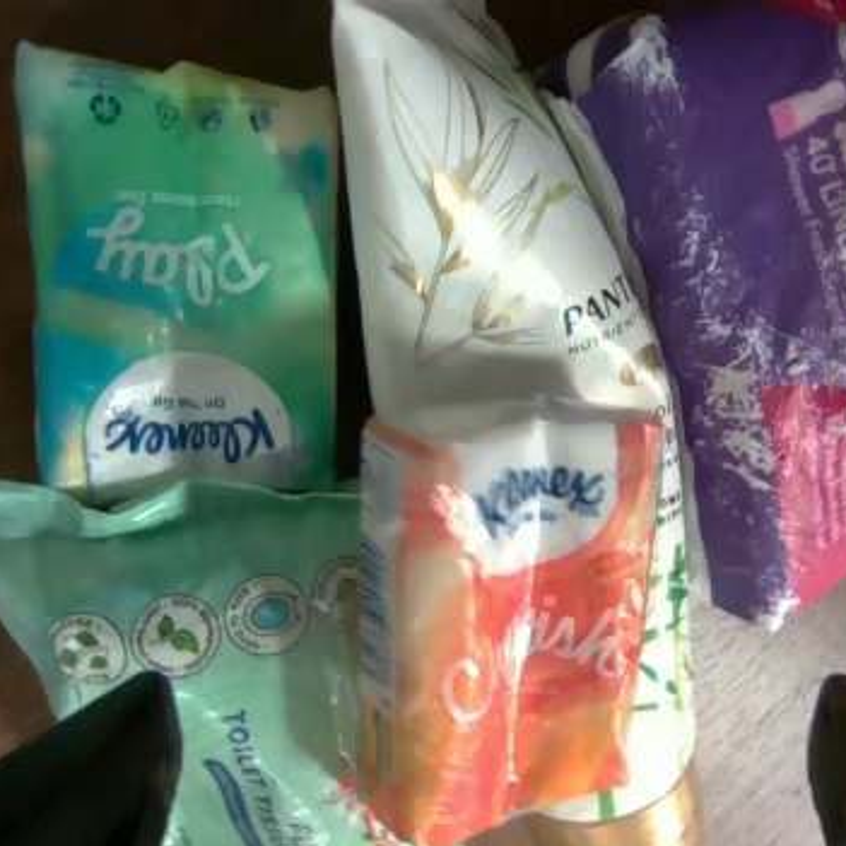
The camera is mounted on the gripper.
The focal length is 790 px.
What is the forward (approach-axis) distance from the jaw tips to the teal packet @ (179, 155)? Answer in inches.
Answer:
2.6 inches
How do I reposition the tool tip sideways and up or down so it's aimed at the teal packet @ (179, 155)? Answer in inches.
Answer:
2.0 inches to the left and 2.3 inches up
